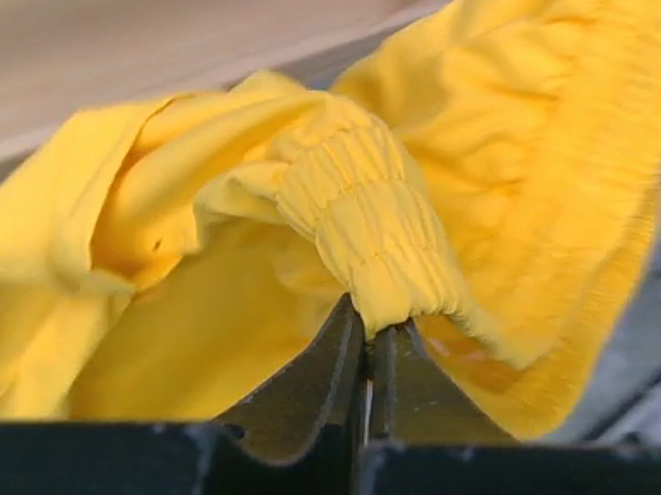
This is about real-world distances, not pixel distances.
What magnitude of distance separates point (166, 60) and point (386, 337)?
517 millimetres

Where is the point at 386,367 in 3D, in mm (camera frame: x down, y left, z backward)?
(18, -9, -100)

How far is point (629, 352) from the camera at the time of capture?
2.025 ft

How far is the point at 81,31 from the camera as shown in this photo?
565 millimetres

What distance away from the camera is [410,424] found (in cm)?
7.8

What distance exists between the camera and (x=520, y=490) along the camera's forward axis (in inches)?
1.21

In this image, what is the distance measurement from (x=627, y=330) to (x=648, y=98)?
0.450m

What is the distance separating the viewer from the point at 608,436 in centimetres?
57.8

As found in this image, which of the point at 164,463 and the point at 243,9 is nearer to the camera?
the point at 164,463

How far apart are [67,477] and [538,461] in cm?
2.3

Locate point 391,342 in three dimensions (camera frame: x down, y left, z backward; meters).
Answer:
(0.016, -0.010, -0.110)

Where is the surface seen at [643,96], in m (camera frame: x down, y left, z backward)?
(-0.056, -0.115, -0.233)

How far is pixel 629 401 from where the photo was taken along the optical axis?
598mm

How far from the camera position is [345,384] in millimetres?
94

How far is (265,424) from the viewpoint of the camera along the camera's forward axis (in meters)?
0.080

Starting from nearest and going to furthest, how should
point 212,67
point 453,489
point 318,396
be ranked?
point 453,489 → point 318,396 → point 212,67

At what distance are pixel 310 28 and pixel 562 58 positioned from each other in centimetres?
42.6

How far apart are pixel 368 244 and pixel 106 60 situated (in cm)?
49.0

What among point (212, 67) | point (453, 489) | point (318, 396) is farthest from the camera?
point (212, 67)

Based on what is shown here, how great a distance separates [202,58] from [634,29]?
0.429m

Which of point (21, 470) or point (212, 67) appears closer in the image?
point (21, 470)

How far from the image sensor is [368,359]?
0.370ft
